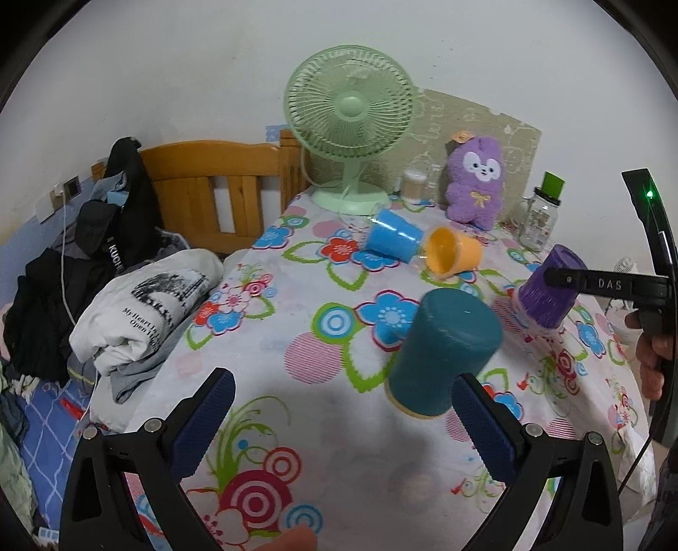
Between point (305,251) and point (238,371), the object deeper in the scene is point (305,251).
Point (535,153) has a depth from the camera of 17.5 inches.
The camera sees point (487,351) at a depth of 5.5 inches.
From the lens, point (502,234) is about 20.4 inches away.
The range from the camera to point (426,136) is 19.9 inches.
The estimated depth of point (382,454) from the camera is 7.1 inches.
